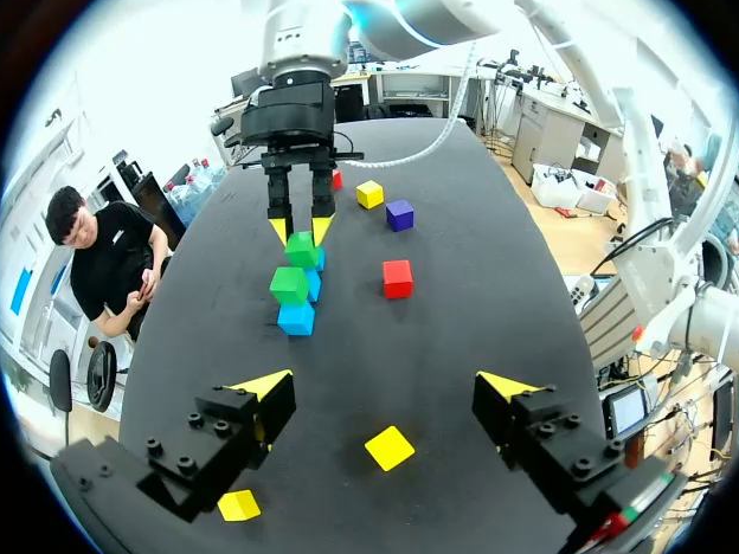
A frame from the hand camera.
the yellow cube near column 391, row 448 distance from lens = 167mm
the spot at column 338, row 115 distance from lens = 2153mm
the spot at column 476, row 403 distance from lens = 91mm
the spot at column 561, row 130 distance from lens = 1203mm
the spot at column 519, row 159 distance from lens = 1708mm
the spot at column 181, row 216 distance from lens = 1556mm
